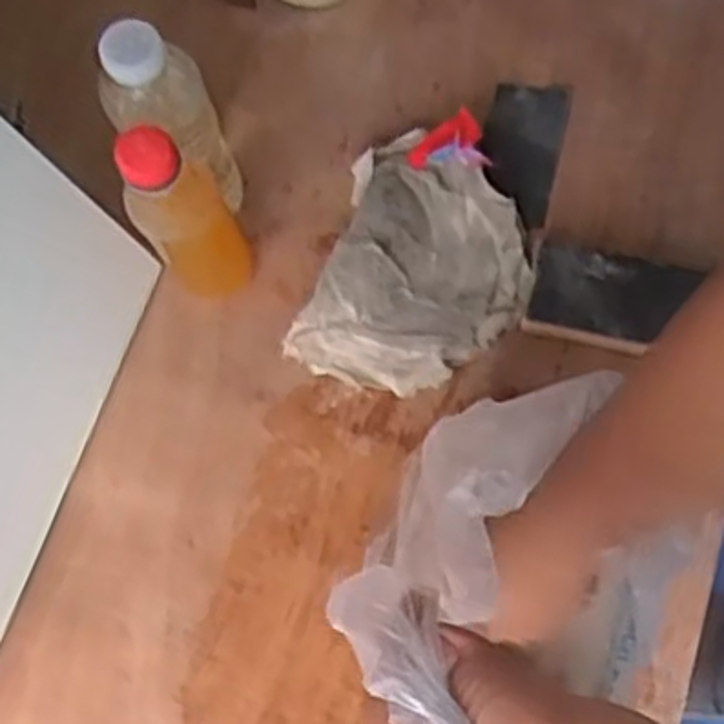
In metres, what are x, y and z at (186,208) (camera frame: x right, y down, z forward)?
(-0.095, -0.083, 0.601)

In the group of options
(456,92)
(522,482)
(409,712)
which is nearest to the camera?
(409,712)

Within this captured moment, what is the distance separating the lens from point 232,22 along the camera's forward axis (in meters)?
0.786

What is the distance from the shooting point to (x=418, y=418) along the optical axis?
0.685 meters

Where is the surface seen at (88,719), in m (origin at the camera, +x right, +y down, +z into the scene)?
(-0.159, 0.209, 0.649)

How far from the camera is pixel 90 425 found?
699 millimetres

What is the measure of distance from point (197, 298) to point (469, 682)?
42.8 centimetres

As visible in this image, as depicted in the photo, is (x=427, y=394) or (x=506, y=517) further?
(x=427, y=394)

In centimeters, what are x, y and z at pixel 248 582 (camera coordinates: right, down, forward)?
(-6.8, 13.4, 66.7)

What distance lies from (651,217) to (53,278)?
1.258 ft

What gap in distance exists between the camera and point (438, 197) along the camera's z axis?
705 mm

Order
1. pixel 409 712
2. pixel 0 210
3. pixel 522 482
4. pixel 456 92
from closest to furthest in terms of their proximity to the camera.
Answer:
pixel 409 712 < pixel 522 482 < pixel 0 210 < pixel 456 92

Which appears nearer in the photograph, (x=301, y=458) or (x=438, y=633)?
(x=438, y=633)

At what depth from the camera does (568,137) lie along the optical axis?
721 millimetres

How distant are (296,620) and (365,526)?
70 millimetres

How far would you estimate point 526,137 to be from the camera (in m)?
0.723

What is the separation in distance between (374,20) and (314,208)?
14.5 centimetres

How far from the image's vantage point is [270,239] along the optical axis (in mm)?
734

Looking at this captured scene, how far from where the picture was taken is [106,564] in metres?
0.677

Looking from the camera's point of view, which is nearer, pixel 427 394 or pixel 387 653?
pixel 387 653

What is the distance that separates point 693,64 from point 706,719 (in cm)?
76.9

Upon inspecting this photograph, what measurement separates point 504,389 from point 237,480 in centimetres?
17.8

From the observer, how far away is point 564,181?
71.9cm
